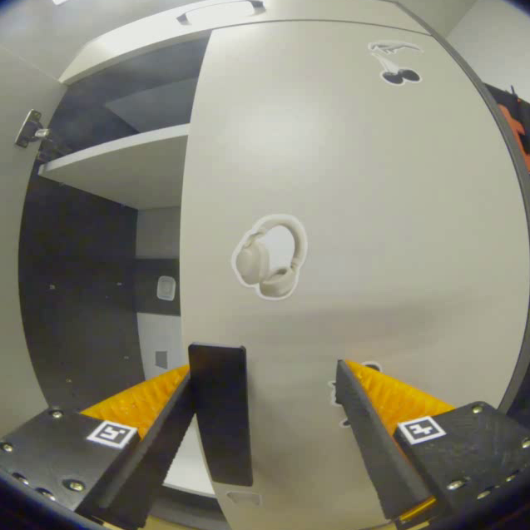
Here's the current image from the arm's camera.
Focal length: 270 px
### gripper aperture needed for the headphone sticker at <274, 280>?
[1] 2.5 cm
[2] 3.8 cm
2

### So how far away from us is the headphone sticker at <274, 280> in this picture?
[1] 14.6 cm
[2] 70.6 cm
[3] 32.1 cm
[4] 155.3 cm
1

